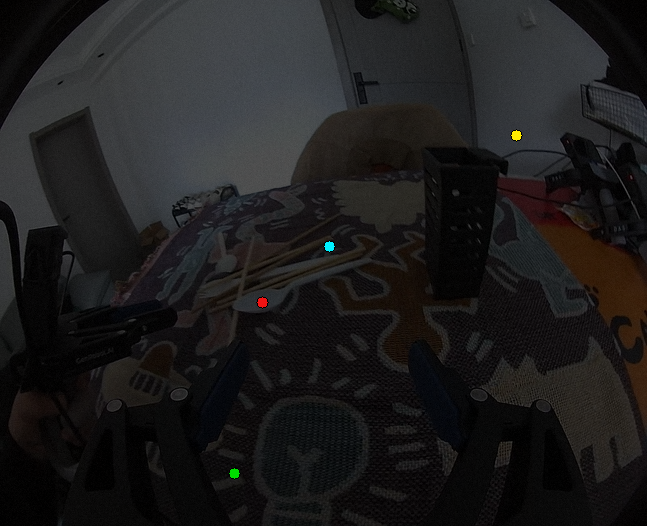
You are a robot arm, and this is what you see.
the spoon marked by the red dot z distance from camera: 25.0 cm.
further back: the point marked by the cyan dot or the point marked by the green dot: The point marked by the cyan dot.
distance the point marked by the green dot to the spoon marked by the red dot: 16.7 cm.
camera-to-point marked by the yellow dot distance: 79.8 cm.
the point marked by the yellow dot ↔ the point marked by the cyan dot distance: 122.4 cm.
